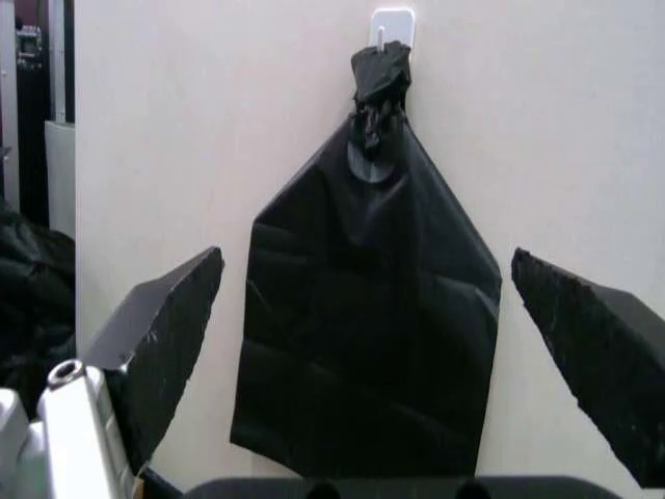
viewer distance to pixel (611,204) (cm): 30.3
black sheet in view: yep
